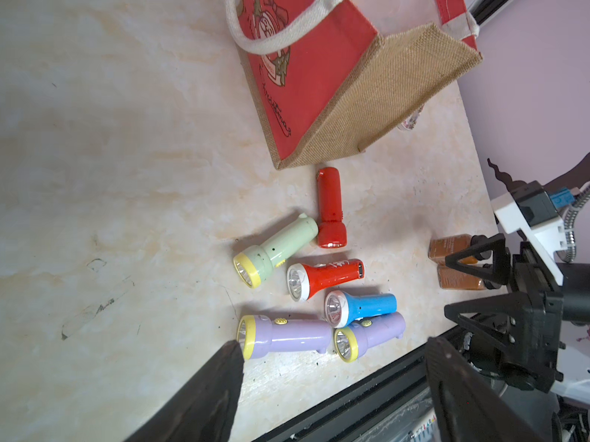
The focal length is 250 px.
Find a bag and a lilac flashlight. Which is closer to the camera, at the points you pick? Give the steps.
Bag: at (337, 80), depth ≈ 24.8 cm
Lilac flashlight: at (265, 335), depth ≈ 29.4 cm
Comparison: 24.8 < 29.4
Closer: bag
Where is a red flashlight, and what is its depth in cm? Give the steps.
Pixel: (332, 229)
Edge pixels: (331, 167), (332, 247)
Size in pixels = √((332 - 331)² + (247 - 167)²) = 80 px
Physical size ≈ 12.2 cm
Depth = focal length × physical size / size in pixels = 250 × 12.2 / 80 = 38.1 cm
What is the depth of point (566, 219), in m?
0.24
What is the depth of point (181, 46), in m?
0.36
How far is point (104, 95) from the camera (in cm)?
29.9
